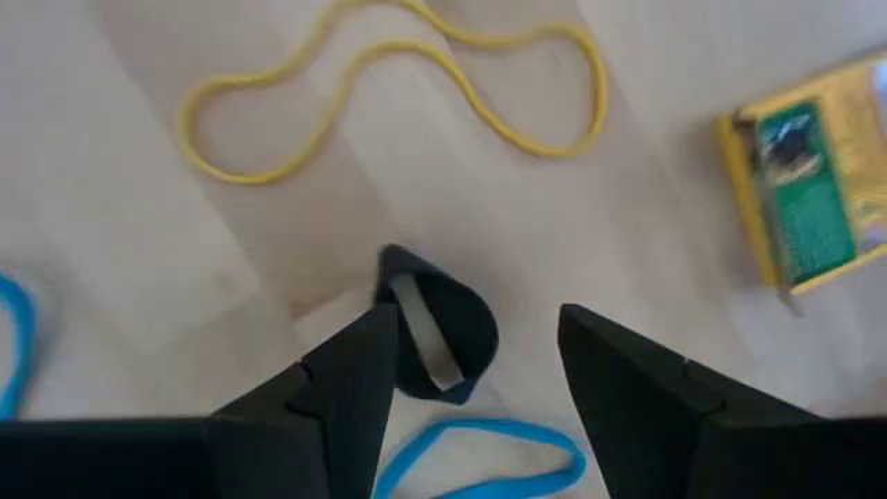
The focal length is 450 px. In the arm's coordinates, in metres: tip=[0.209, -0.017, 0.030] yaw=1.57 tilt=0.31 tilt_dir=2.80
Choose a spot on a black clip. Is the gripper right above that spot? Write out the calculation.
Black clip: pixel (433, 340)
Spot straight below the gripper: (458, 292)
Error right in the picture ≈ -0.008 m
Error up in the picture ≈ -0.017 m
Picture right, in the arm's axes = (cos(yaw), sin(yaw)) = (cos(1.57), sin(1.57)) = (0.001, 1.000)
Picture up, in the arm's axes = (-sin(yaw), cos(yaw)) = (-1.000, 0.001)
Move = error right · picture right + error up · picture up = -0.008 · (0.001, 1.000) + (-0.017) · (-1.000, 0.001) = (0.017, -0.008) m
Target = tip + move = (0.209, -0.017) + (0.017, -0.008) = (0.226, -0.025) m
Distance to move = √(0.017² + (-0.008)²) = 0.019 m
Lined up (within 0.02 m)? 0.019 < 0.02, so yes
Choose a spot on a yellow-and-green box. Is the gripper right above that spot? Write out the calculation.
Yellow-and-green box: pixel (811, 187)
Spot straight below the gripper: (458, 292)
Error right in the picture ≈ 0.128 m
Error up in the picture ≈ 0.037 m
Picture right, in the arm's axes = (cos(yaw), sin(yaw)) = (cos(1.57), sin(1.57)) = (0.001, 1.000)
Picture up, in the arm's axes = (-sin(yaw), cos(yaw)) = (-1.000, 0.001)
Move = error right · picture right + error up · picture up = 0.128 · (0.001, 1.000) + 0.037 · (-1.000, 0.001) = (-0.037, 0.128) m
Target = tip + move = (0.209, -0.017) + (-0.037, 0.128) = (0.172, 0.111) m
Distance to move = √((-0.037)² + 0.128²) = 0.133 m
Lined up (within 0.02 m)? 0.133 ≥ 0.02, so no
